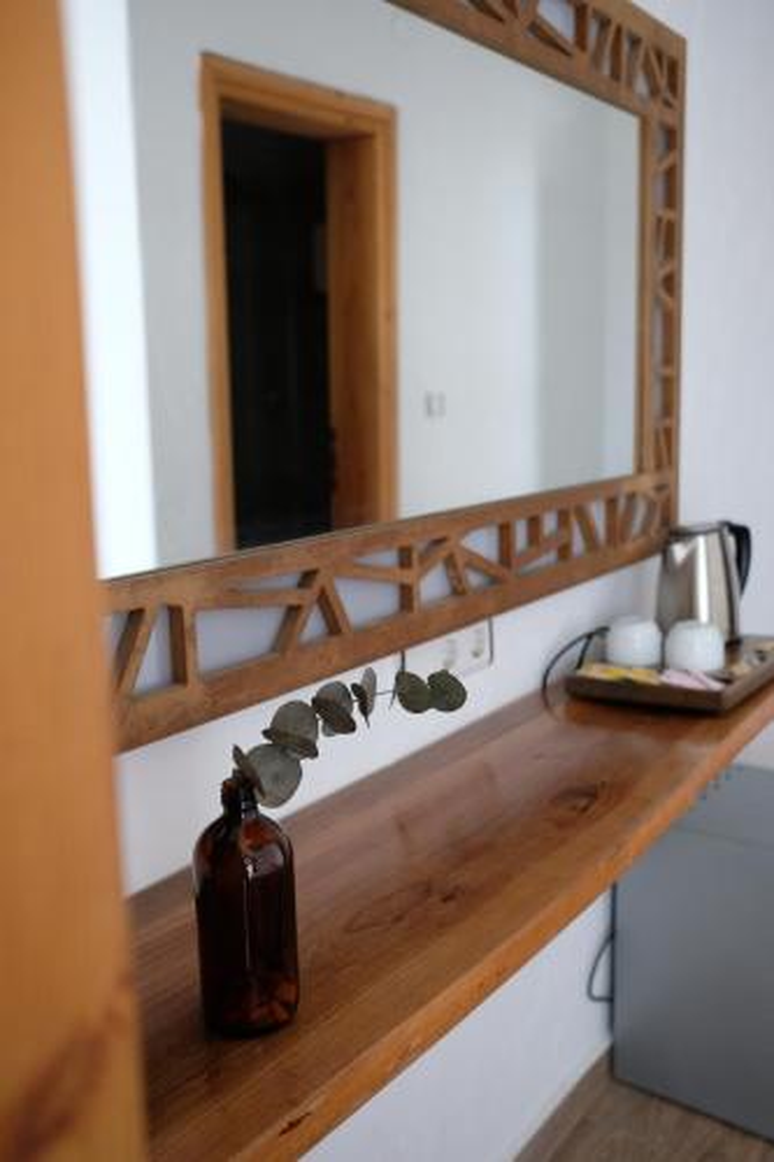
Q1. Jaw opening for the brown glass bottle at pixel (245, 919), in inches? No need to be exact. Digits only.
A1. 3

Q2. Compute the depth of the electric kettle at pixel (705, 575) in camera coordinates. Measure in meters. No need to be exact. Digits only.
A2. 2.37

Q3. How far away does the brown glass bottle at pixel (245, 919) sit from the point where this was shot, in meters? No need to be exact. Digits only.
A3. 1.43

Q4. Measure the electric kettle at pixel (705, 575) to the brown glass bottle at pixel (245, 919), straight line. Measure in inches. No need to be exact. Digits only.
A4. 44

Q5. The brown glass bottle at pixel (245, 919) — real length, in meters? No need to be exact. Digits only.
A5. 0.21

